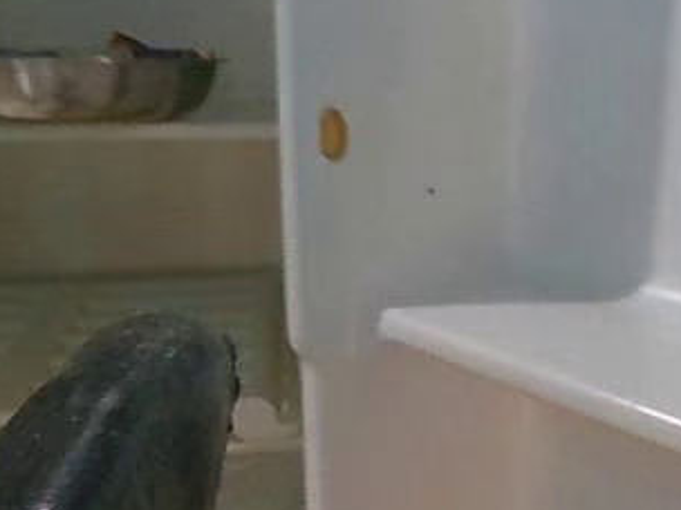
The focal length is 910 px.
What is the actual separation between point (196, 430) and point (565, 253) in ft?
0.710

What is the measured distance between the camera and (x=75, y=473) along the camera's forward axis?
2.66 inches

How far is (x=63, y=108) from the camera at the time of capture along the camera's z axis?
18.45 inches

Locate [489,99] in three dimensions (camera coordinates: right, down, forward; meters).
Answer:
(0.047, -0.049, 0.283)

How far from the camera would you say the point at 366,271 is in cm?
28.3

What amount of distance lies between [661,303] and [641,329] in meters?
0.019

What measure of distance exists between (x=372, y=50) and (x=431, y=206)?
0.051m

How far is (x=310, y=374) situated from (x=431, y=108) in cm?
9.2

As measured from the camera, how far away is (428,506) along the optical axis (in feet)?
1.033

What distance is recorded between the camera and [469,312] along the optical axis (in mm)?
273

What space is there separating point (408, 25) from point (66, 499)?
22.9 centimetres

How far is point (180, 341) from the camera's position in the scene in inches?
3.53

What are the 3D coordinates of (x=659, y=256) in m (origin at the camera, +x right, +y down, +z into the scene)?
(0.096, 0.000, 0.261)

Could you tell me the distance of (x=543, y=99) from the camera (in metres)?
0.281

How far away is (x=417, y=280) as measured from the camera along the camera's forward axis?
0.936 feet

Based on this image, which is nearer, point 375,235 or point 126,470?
point 126,470

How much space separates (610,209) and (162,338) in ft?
0.687

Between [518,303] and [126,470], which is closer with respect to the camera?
[126,470]

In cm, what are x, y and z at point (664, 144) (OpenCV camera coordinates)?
(9.5, -3.3, 25.6)

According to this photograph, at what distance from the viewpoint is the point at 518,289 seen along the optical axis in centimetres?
29.0
